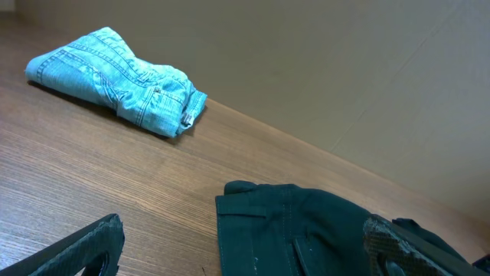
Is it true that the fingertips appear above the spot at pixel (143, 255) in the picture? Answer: yes
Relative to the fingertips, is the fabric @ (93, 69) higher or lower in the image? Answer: higher
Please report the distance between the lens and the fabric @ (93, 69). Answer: 376 millimeters
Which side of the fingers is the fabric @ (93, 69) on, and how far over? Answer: 233 millimeters left
